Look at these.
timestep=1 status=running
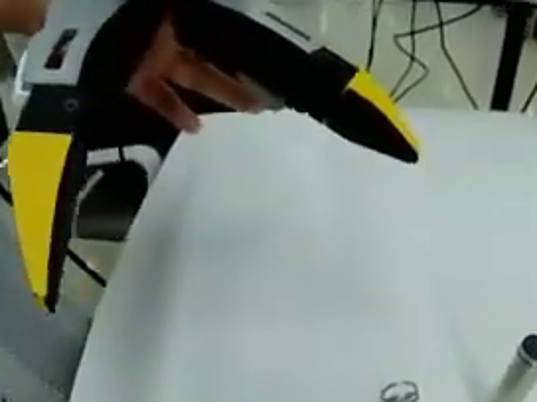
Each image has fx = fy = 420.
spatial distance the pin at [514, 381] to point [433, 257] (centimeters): 12.4
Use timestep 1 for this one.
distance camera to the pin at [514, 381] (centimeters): 11.2
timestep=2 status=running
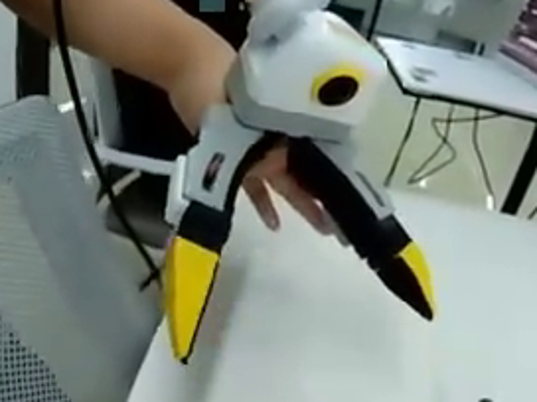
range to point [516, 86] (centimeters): 53.2
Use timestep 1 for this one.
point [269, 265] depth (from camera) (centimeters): 24.1
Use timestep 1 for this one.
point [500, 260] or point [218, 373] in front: point [218, 373]
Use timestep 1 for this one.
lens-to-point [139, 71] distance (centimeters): 21.7
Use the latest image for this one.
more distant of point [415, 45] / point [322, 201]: point [415, 45]
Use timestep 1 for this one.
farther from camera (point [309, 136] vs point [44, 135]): point [309, 136]
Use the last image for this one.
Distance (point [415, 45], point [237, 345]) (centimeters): 63.4
